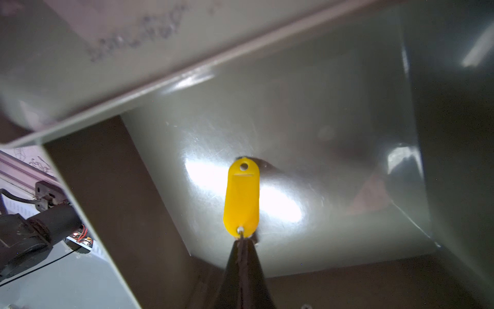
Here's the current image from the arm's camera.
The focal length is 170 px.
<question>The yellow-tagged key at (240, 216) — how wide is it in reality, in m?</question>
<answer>I'd say 0.02 m.</answer>
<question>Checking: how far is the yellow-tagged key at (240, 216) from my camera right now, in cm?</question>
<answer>Roughly 10 cm.</answer>
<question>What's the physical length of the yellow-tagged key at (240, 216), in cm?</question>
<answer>I'd say 4 cm.</answer>
